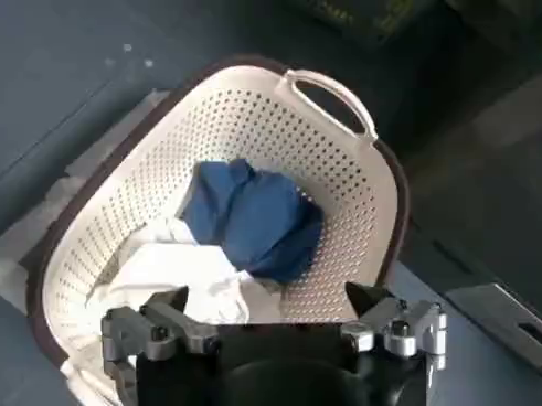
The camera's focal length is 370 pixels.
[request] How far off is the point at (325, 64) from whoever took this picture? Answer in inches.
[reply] 33.2 inches
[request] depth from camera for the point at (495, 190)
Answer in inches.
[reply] 18.4 inches
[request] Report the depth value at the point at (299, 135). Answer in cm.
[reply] 51.6 centimeters
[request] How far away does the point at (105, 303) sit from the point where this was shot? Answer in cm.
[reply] 41.5 centimeters
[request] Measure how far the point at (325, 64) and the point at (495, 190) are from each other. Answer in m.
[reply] 0.508 meters
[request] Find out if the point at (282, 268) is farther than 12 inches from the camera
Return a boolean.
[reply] true
